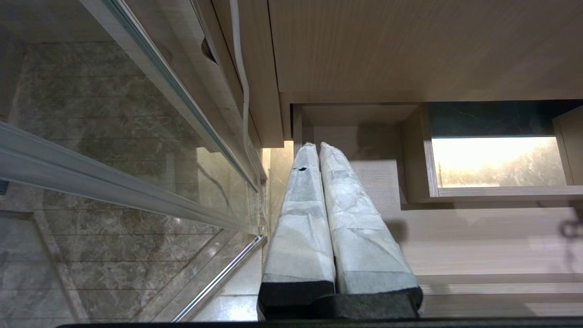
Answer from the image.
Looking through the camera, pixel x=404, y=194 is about 692 mm away.
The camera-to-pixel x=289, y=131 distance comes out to 684 mm.
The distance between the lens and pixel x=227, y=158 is 532 mm.
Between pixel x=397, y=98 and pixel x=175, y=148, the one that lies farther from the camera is pixel x=397, y=98.
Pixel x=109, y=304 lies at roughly 862 mm from the camera.
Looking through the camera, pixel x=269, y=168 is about 973 mm away.
